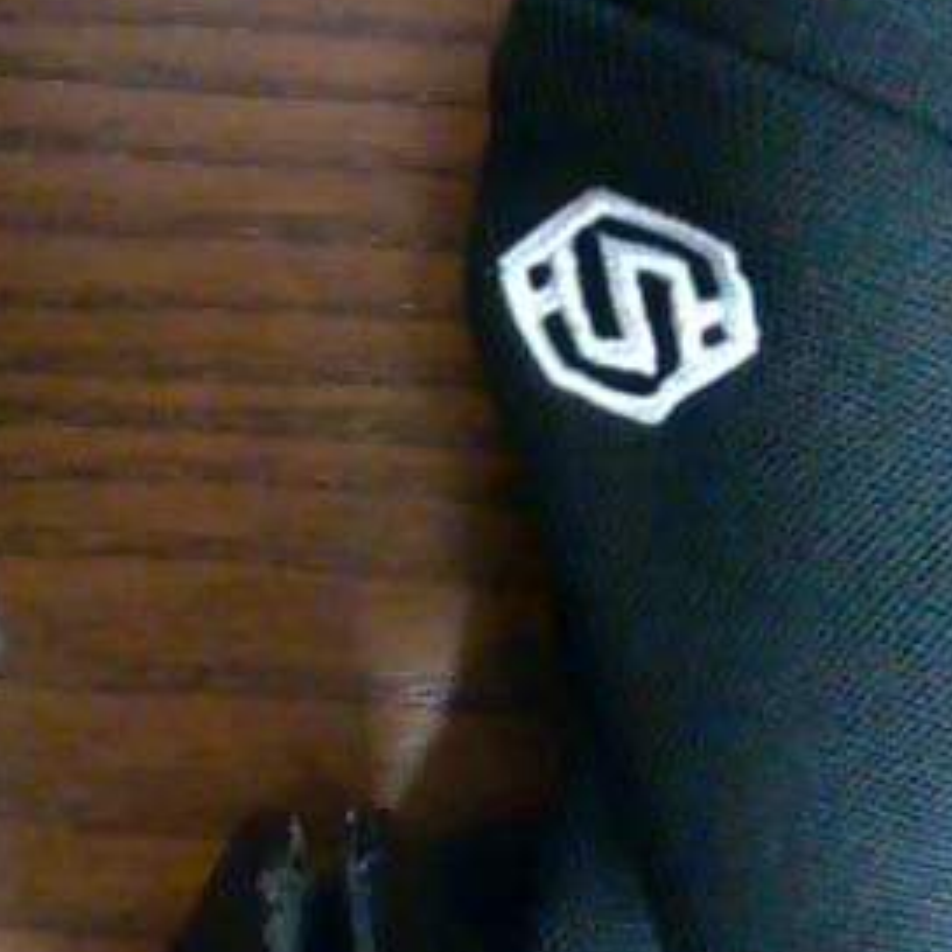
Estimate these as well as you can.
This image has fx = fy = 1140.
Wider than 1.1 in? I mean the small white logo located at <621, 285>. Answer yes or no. no
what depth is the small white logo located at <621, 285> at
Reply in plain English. From the lens, the small white logo located at <621, 285> is about 8.6 cm away.
